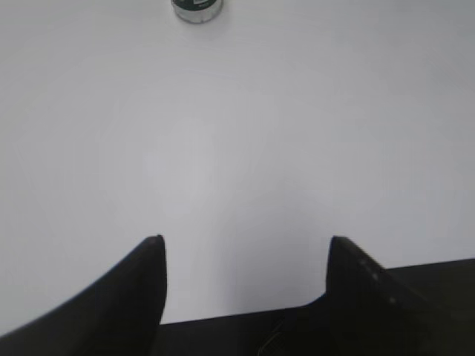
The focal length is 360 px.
Query: For alignment with the bottle, is a rightward move of the end effector required?
Result: no
Query: what's the forward distance to the bottle from the fingertips along the gripper's pointing direction
Use m. Leave out the unit.
Result: 0.341
Query: In the gripper's frame, where vertically is the bottle compared with the gripper's line of pointing in m?
Result: up by 0.086
